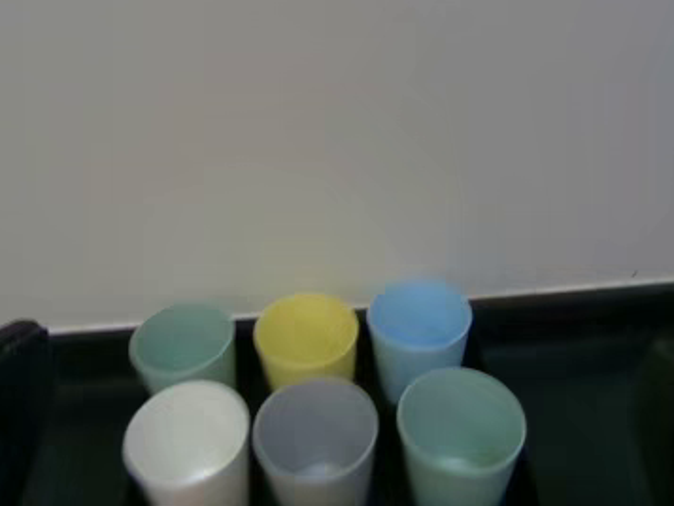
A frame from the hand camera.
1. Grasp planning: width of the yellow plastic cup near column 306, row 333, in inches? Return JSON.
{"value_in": 3.0}
